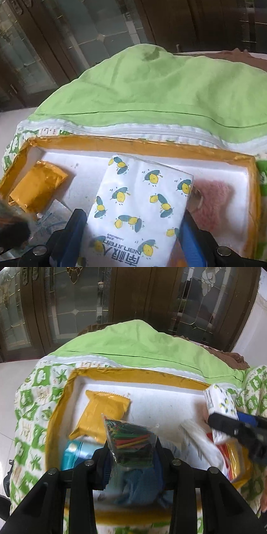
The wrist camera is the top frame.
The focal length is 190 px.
[INFO] the foil packet seen at column 39, row 187 observed depth: 0.204 m
[INFO] distance the tissue pack seen at column 136, row 222 to the surface at column 194, row 10: 0.806 m
[INFO] the surface at column 251, row 81 z distance from camera: 0.211 m
[INFO] front-most of the tissue pack seen at column 136, row 222, the tray seen at column 252, row 197: The tissue pack
